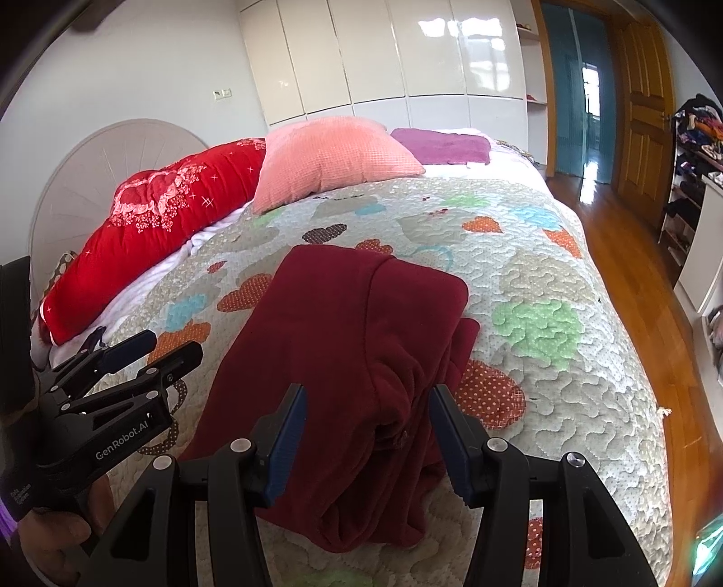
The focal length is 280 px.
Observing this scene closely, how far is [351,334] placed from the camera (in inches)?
7.56

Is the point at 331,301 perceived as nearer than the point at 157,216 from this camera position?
Yes

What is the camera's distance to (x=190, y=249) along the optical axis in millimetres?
613

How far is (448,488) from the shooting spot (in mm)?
156

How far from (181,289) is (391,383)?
47.6 centimetres

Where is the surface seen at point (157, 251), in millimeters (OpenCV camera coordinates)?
(-531, -179, 561)

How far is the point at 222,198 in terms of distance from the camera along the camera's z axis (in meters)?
0.663

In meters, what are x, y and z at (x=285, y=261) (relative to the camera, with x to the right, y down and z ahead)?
(-0.087, -0.066, 0.301)

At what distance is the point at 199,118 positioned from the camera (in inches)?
52.27

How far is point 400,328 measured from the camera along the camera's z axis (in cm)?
18.2

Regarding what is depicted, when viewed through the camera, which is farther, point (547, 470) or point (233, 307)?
point (233, 307)

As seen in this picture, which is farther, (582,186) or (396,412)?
(582,186)

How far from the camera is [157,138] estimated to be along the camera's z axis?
1086mm

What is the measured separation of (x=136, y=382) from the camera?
11.2 cm

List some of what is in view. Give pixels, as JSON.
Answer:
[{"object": "varnished wooden floor", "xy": [633, 252]}]

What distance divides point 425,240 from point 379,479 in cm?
33.3

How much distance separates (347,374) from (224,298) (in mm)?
304

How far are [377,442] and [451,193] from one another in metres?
0.515
